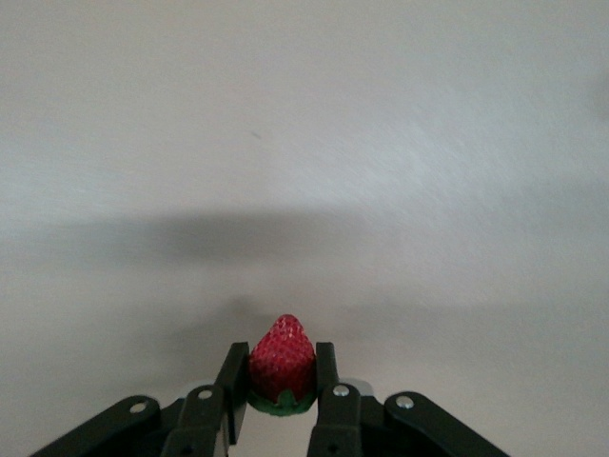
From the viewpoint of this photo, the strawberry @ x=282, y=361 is 13 cm away.
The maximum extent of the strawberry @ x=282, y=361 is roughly 4 cm.
